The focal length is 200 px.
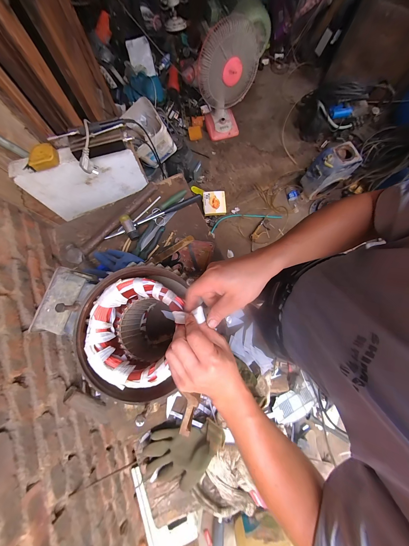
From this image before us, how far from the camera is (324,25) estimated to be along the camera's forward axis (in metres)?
1.473

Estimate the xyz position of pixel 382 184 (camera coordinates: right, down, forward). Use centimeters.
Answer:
(121.9, -60.7, 136.3)

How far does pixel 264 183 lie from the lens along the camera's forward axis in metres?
1.524

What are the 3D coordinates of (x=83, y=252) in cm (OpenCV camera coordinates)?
(-37.0, -6.1, 60.7)

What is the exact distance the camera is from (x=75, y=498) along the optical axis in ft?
1.897

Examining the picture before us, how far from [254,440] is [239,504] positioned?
0.388m

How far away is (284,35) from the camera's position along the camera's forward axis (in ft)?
5.170

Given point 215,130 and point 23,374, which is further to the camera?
point 215,130

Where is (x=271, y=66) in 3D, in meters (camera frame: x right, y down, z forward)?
(0.576, -1.784, 1.714)

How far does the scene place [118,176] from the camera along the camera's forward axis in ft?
2.206

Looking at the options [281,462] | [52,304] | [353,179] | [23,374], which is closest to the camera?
[281,462]

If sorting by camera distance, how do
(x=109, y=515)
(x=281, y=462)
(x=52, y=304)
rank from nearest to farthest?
(x=281, y=462) → (x=52, y=304) → (x=109, y=515)

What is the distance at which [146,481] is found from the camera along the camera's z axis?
51.2 cm

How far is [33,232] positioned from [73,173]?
388 mm

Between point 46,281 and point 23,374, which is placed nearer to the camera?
point 23,374

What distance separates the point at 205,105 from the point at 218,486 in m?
2.174

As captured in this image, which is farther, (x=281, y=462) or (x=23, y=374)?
(x=23, y=374)

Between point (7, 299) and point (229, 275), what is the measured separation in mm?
720

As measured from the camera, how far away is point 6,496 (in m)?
0.433

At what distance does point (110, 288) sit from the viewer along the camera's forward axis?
340 mm

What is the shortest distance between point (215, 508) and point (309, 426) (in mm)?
1088

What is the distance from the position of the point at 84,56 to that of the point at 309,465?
5.484ft

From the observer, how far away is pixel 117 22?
1294 millimetres
